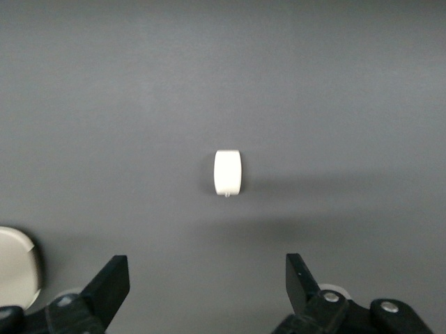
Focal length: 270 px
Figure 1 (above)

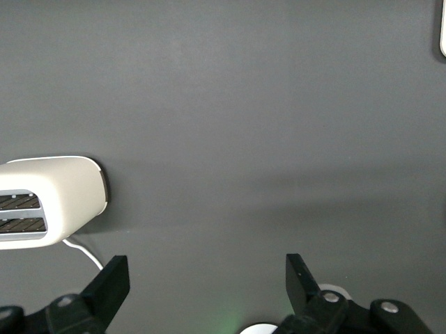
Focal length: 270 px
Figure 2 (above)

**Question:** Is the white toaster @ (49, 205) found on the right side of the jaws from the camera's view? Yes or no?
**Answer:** No.

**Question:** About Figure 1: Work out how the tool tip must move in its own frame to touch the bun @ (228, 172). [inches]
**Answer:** It's 0.6 in to the right, 1.5 in up and 8.6 in forward.

